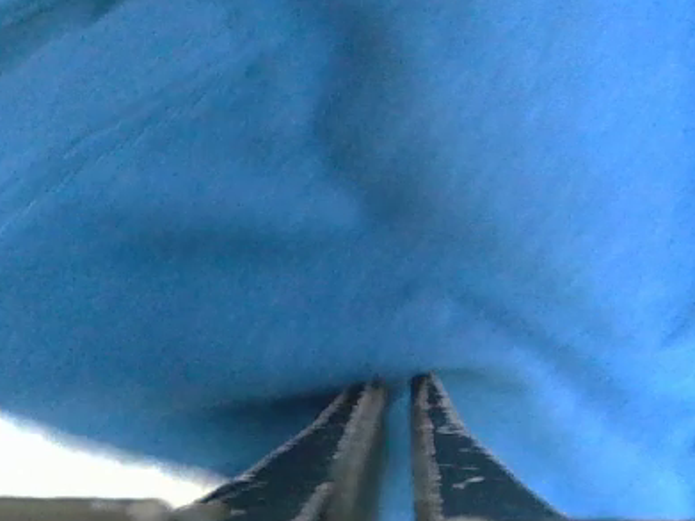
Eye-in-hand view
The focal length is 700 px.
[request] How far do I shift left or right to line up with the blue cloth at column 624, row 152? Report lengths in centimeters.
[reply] right by 4.6 centimeters
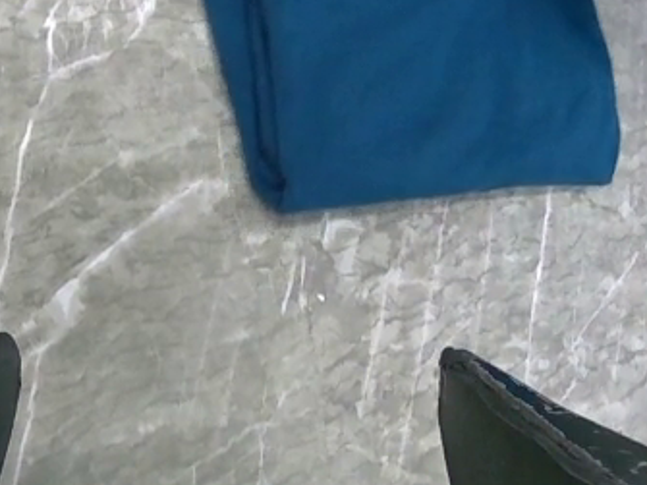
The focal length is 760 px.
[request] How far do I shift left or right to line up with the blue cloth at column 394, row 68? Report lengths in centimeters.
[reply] right by 7.4 centimeters
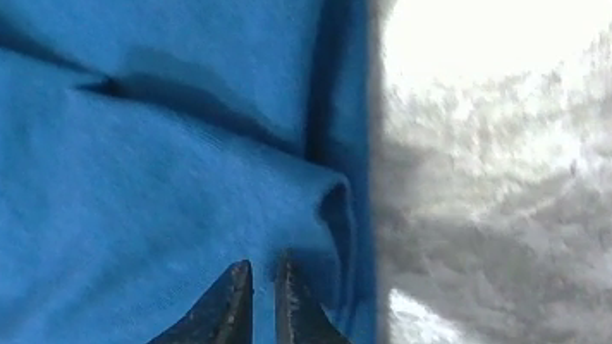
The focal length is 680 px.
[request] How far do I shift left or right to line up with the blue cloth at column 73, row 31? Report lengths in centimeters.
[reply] left by 5.1 centimeters
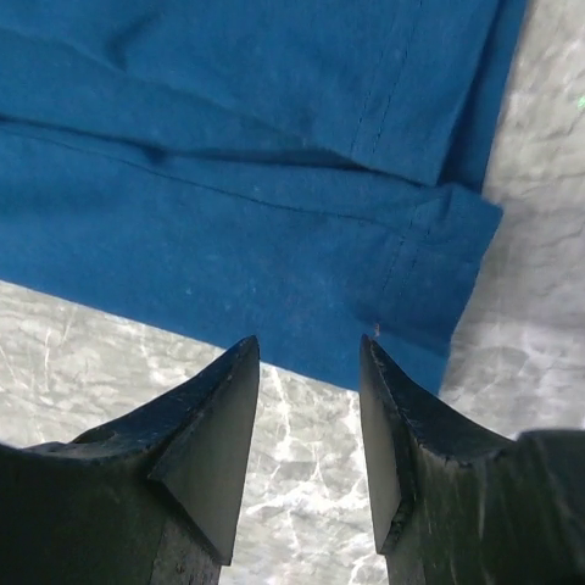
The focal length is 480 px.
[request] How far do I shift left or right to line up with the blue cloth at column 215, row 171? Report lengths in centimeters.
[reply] left by 3.3 centimeters
